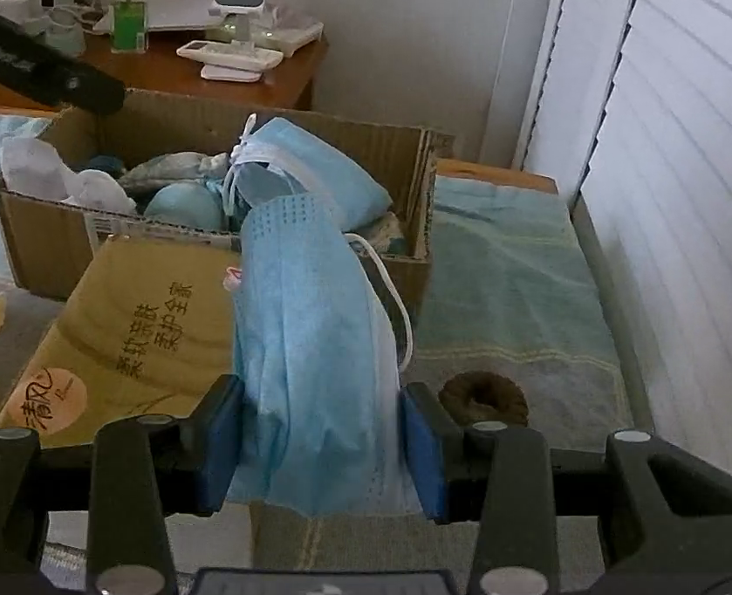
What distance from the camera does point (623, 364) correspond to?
1.232ft

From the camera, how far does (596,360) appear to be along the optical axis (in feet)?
1.133

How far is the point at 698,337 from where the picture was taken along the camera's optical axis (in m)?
0.297

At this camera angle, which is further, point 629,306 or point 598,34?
point 598,34

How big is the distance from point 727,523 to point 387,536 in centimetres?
20.1

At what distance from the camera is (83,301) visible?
0.251 meters

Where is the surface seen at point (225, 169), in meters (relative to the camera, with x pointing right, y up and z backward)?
(-0.083, 0.075, -0.377)

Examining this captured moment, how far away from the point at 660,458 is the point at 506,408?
20.2 centimetres

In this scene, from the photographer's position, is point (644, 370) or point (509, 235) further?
point (509, 235)

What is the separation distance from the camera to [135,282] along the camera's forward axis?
0.867 ft

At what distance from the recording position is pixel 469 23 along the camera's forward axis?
93.2 cm

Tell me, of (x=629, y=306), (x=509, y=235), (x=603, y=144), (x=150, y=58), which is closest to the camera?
(x=629, y=306)

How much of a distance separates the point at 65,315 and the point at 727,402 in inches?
11.20

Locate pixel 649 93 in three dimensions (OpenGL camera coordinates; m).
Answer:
(0.194, 0.134, -0.400)

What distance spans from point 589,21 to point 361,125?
441mm

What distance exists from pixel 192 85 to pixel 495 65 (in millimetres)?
488

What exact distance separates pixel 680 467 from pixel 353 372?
70 millimetres

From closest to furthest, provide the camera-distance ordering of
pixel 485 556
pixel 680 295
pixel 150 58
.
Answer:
pixel 485 556
pixel 680 295
pixel 150 58

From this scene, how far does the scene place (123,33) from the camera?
777 millimetres

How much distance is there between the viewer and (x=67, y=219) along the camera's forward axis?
296 millimetres

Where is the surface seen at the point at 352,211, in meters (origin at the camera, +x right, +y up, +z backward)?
(-0.007, 0.045, -0.342)

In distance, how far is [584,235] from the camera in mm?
506

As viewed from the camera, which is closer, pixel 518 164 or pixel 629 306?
pixel 629 306
